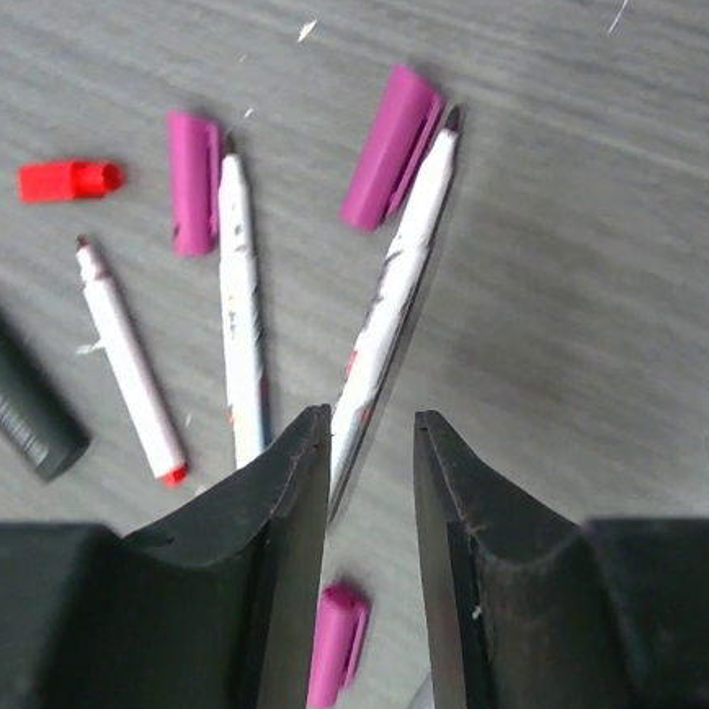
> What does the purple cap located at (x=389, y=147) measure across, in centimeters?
1.5 centimeters
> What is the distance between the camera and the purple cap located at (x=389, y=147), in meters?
0.163 meters
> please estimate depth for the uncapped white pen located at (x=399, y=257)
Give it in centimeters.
16.8 centimeters
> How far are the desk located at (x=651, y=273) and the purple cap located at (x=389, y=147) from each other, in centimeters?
7.1 centimeters
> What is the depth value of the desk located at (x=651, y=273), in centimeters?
15.4 centimeters
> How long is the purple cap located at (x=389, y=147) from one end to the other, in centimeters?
4.1 centimeters
